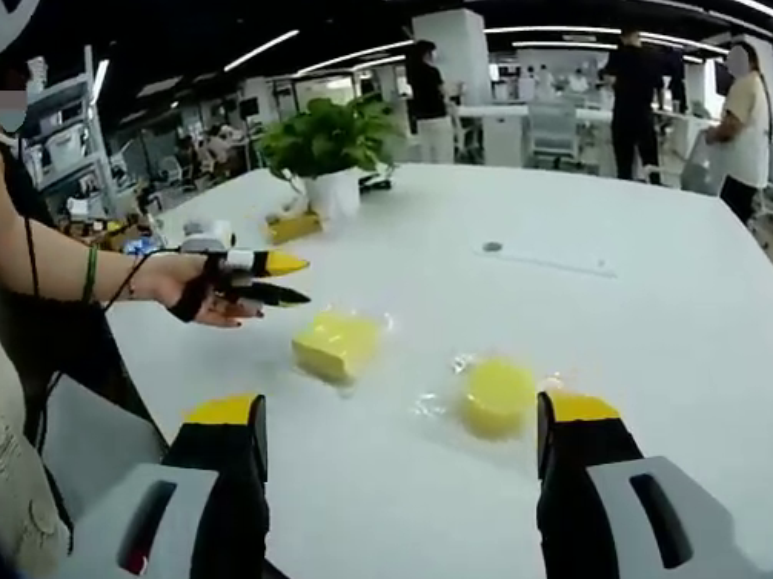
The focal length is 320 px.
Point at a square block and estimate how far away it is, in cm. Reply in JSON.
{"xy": [337, 343], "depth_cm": 37.8}
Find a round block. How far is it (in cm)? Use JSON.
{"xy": [497, 397], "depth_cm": 28.2}
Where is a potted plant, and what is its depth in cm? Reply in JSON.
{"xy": [331, 146], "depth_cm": 72.4}
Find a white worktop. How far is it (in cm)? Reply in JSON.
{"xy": [646, 294], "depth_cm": 40.9}
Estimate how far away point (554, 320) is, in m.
0.410
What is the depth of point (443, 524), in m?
0.205
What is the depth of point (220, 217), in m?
1.094
